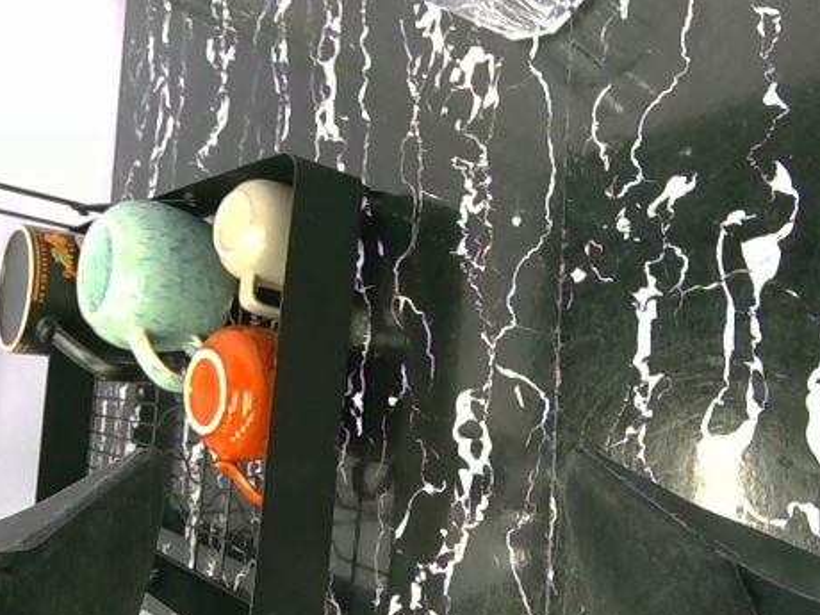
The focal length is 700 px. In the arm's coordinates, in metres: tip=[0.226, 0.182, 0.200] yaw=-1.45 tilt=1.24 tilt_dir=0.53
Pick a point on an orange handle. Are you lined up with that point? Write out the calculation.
Orange handle: pixel (227, 467)
Spot straight below the gripper: (734, 480)
Offset right in the image ≈ -0.255 m
Offset up in the image ≈ 0.015 m
Image right, in the arm's axes = (cos(yaw), sin(yaw)) = (cos(-1.45), sin(-1.45)) = (0.121, -0.993)
Image up, in the arm's axes = (-sin(yaw), cos(yaw)) = (0.993, 0.121)
Move = offset right · image right + offset up · image up = -0.255 · (0.121, -0.993) + 0.015 · (0.993, 0.121) = (-0.016, 0.255) m
Goal = tip + move = (0.226, 0.182) + (-0.016, 0.255) = (0.210, 0.437) m
Distance to move = √((-0.016)² + 0.255²) = 0.256 m
Lined up (within 0.02 m)? 0.256 ≥ 0.02, so no
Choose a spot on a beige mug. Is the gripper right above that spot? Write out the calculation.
Beige mug: pixel (254, 216)
Spot straight below the gripper: (734, 480)
Offset right in the image ≈ -0.217 m
Offset up in the image ≈ 0.156 m
Image right, in the arm's axes = (cos(yaw), sin(yaw)) = (cos(-1.45), sin(-1.45)) = (0.121, -0.993)
Image up, in the arm's axes = (-sin(yaw), cos(yaw)) = (0.993, 0.121)
Move = offset right · image right + offset up · image up = -0.217 · (0.121, -0.993) + 0.156 · (0.993, 0.121) = (0.129, 0.234) m
Goal = tip + move = (0.226, 0.182) + (0.129, 0.234) = (0.355, 0.416) m
Distance to move = √(0.129² + 0.234²) = 0.267 m
Lined up (within 0.02 m)? 0.267 ≥ 0.02, so no
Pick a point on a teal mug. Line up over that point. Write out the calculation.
Teal mug: pixel (155, 287)
Spot straight below the gripper: (734, 480)
Offset right in the image ≈ -0.315 m
Offset up in the image ≈ 0.136 m
Image right, in the arm's axes = (cos(yaw), sin(yaw)) = (cos(-1.45), sin(-1.45)) = (0.121, -0.993)
Image up, in the arm's axes = (-sin(yaw), cos(yaw)) = (0.993, 0.121)
Move = offset right · image right + offset up · image up = -0.315 · (0.121, -0.993) + 0.136 · (0.993, 0.121) = (0.097, 0.329) m
Goal = tip + move = (0.226, 0.182) + (0.097, 0.329) = (0.323, 0.511) m
Distance to move = √(0.097² + 0.329²) = 0.343 m
Lined up already (within 0.02 m)? 0.343 ≥ 0.02, so no
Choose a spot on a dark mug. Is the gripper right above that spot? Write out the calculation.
Dark mug: pixel (36, 298)
Spot straight below the gripper: (734, 480)
Offset right in the image ≈ -0.420 m
Offset up in the image ≈ 0.145 m
Image right, in the arm's axes = (cos(yaw), sin(yaw)) = (cos(-1.45), sin(-1.45)) = (0.121, -0.993)
Image up, in the arm's axes = (-sin(yaw), cos(yaw)) = (0.993, 0.121)
Move = offset right · image right + offset up · image up = -0.420 · (0.121, -0.993) + 0.145 · (0.993, 0.121) = (0.093, 0.435) m
Goal = tip + move = (0.226, 0.182) + (0.093, 0.435) = (0.319, 0.617) m
Distance to move = √(0.093² + 0.435²) = 0.445 m
Lined up (within 0.02 m)? 0.445 ≥ 0.02, so no
